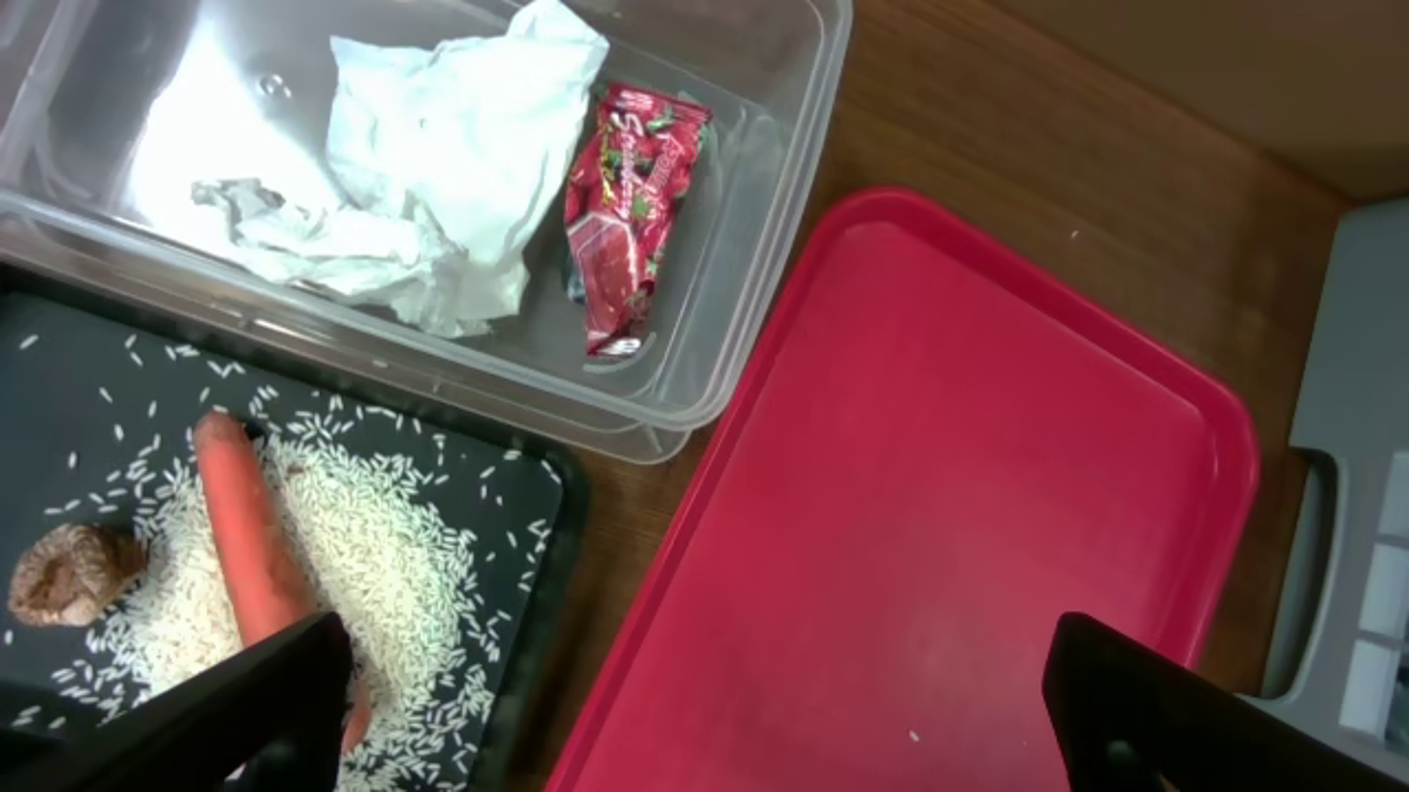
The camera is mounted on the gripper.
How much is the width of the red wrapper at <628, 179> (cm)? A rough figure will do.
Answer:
Roughly 5 cm.
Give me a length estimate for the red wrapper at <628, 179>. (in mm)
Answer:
around 110 mm
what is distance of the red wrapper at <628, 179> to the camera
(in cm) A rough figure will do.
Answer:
Somewhere near 33 cm.
